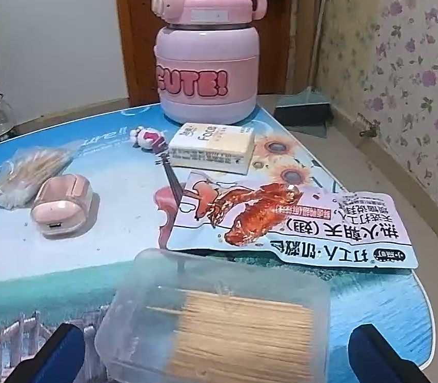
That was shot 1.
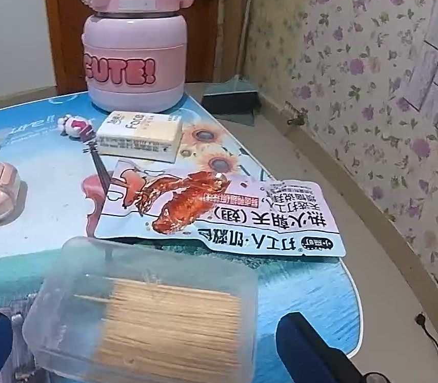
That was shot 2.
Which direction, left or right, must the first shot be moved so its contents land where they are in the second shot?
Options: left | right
left
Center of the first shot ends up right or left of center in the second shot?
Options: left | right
left
